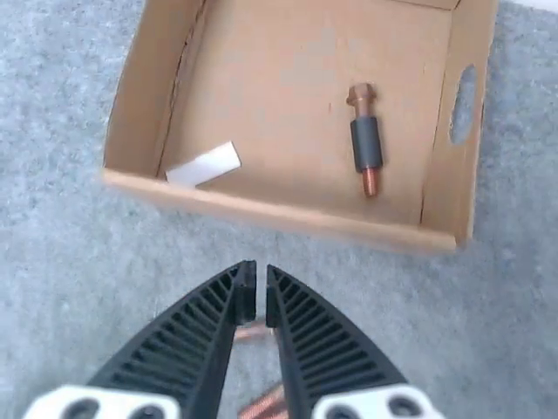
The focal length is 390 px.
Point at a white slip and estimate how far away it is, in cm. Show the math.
Position in the image: (202, 165)
Edges: (197, 156), (208, 180)
Size in pixels = √((208 − 197)² + (180 − 156)²) = 26 px
True size ≈ 1.8 cm
Distance = focal length × true size / size in pixels = 390 × 1.8 / 26 = 27.0 cm
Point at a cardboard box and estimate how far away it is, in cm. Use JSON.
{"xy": [262, 214], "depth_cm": 19.6}
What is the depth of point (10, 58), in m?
0.293
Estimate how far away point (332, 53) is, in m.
0.281
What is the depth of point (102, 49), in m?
0.291
